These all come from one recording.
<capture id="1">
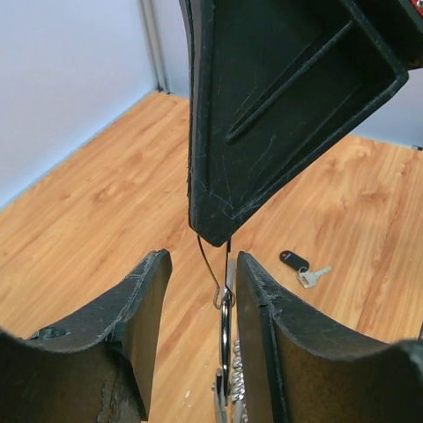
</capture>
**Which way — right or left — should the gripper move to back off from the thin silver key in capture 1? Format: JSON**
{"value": "left"}

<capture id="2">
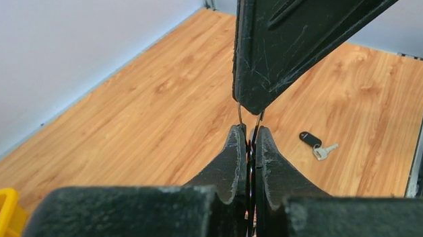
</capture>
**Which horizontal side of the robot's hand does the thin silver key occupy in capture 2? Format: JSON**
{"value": "right"}

